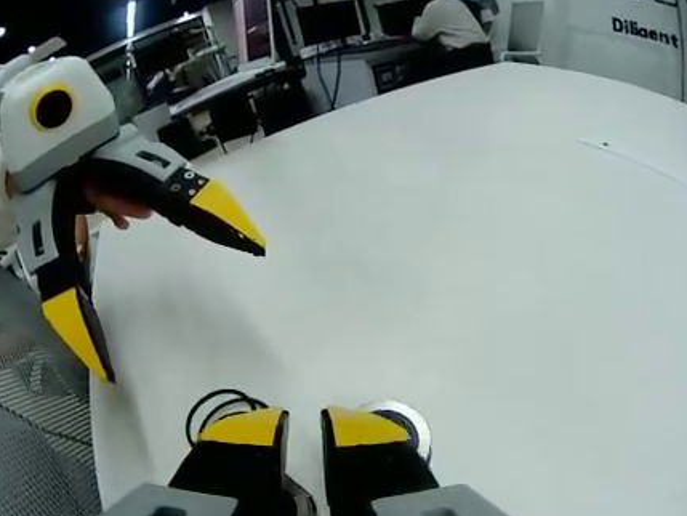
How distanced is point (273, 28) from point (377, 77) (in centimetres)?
145.1

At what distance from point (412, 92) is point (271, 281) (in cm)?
58.4

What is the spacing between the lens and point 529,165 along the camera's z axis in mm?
317

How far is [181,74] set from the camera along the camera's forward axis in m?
2.960

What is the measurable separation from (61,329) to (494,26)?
2.623m

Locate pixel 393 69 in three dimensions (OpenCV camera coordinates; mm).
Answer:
(341, -1143, 1849)

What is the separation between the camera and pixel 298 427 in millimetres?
156

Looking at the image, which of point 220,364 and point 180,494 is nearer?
point 180,494

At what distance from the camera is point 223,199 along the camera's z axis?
17.0cm

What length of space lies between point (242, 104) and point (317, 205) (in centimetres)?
310.8

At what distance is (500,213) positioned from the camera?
10.33 inches

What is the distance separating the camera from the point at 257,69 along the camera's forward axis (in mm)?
672

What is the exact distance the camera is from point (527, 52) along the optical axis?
1.647 metres

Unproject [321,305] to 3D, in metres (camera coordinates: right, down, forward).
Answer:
(-0.015, 0.031, 0.224)

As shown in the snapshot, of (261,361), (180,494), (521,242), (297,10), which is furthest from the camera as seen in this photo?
(297,10)

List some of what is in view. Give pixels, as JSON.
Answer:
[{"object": "wheel", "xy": [402, 422]}]

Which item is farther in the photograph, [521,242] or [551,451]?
[521,242]

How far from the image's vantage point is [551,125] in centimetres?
39.6
